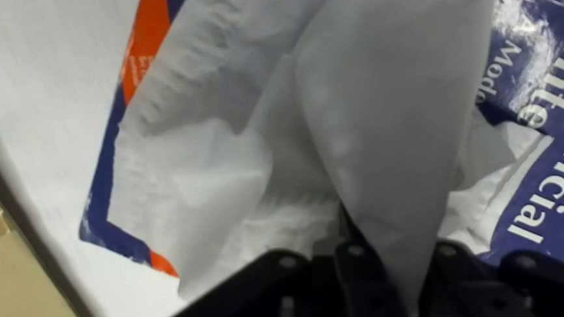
Input: Find a napkin and give the pixel. (Use "unknown" if it's out of view.)
Output: [384, 85]
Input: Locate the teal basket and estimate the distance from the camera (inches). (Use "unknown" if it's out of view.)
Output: unknown
Input: How far off is the point at [492, 91] from the point at [548, 177] (inches)?
Output: 1.9
Input: Please tell me the depth of the point at [189, 135] as seen from the camera. (Unit: inches)
Output: 7.0
